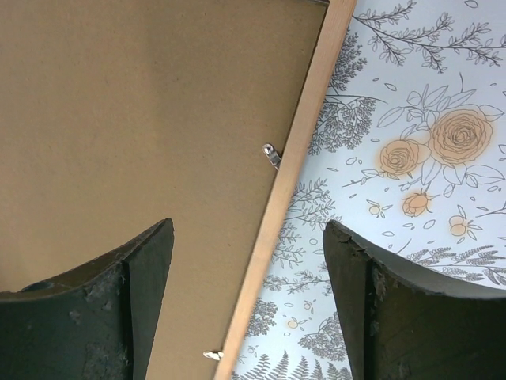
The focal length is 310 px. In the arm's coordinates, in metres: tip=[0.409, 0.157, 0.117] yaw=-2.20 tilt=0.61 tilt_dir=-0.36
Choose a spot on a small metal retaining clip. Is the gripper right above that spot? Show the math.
Small metal retaining clip: at (271, 153)
Where the gripper would land: (271, 176)
Offset right in the image: about 0.001 m
Offset up in the image: about 0.018 m
Image right, in the arm's axes = (cos(yaw), sin(yaw)) = (cos(-2.20), sin(-2.20)) = (-0.589, -0.808)
Image up, in the arm's axes = (-sin(yaw), cos(yaw)) = (0.808, -0.589)
Move = offset right * image right + offset up * image up = 0.001 * (-0.589, -0.808) + 0.018 * (0.808, -0.589) = (0.014, -0.011) m
New position = tip + move = (0.409, 0.157) + (0.014, -0.011) = (0.423, 0.146) m
Length of the move = sqrt(0.014^2 + (-0.011)^2) = 0.018 m
Lined up (within 0.02 m)? 0.018 < 0.02, so yes
